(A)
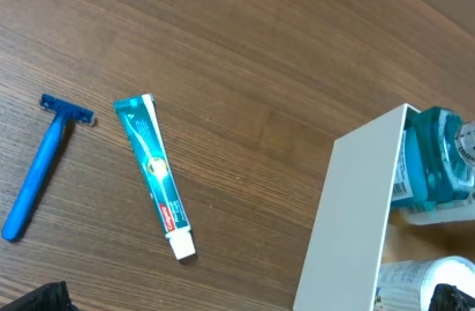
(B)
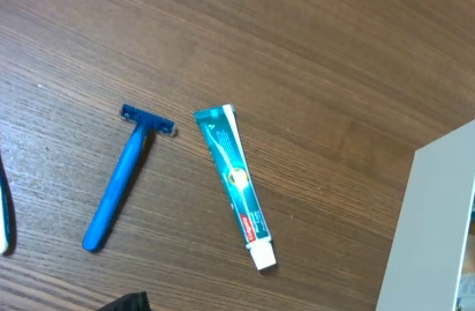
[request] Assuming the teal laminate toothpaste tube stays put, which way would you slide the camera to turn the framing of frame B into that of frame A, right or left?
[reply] Right
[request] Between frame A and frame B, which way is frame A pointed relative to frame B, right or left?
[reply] Right
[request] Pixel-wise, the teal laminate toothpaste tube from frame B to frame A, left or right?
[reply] Left
